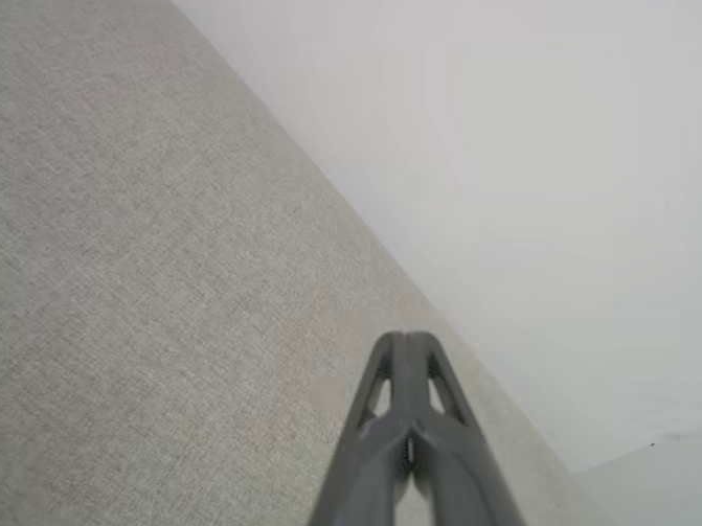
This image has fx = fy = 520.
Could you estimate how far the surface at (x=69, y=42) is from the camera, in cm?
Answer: approximately 29.5 cm
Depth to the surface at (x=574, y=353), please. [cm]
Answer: approximately 73.4 cm
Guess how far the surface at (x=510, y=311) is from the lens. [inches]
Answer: approximately 28.3 in
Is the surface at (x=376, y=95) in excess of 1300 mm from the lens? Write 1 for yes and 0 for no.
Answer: 0
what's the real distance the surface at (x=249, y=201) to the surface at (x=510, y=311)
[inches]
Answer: approximately 19.3 in
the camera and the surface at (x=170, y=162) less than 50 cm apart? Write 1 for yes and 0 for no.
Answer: 1
